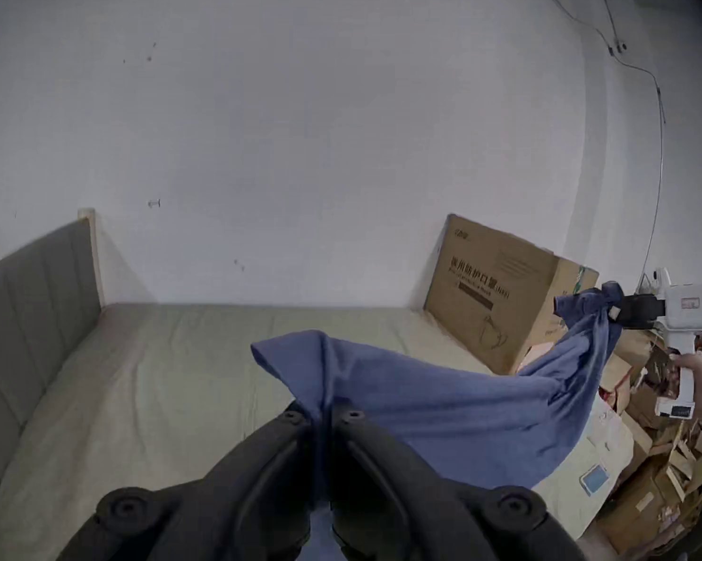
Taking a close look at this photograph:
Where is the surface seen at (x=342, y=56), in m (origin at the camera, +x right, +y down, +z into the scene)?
(-0.005, -0.846, 0.786)

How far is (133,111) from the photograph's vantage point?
0.590 meters

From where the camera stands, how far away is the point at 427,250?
1.274 m

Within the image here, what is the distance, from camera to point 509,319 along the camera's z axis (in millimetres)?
910

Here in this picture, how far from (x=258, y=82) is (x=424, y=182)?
2.576 feet

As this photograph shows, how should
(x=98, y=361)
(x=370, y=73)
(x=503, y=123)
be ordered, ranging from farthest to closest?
(x=503, y=123) → (x=370, y=73) → (x=98, y=361)

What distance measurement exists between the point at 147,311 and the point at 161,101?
772 mm

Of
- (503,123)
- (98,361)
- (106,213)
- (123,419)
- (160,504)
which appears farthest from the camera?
(503,123)

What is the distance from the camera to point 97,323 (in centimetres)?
64.6

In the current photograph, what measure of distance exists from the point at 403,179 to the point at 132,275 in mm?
1168

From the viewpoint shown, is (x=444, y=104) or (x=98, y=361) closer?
(x=98, y=361)

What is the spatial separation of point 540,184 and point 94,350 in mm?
2339

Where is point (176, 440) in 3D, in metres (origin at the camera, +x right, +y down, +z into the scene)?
(-0.355, 0.336, 0.412)

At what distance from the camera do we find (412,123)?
99.4 centimetres

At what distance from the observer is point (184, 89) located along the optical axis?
64.0cm

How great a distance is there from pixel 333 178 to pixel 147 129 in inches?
27.94

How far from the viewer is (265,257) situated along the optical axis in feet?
3.255

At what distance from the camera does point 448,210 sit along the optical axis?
1.230 metres

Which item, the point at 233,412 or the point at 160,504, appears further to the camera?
the point at 233,412

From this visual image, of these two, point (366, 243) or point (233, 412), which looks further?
point (366, 243)

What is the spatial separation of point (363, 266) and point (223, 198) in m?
0.636

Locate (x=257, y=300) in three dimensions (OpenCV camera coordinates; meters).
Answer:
(-0.380, 0.080, 1.043)

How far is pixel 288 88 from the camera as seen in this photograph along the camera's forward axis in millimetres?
778
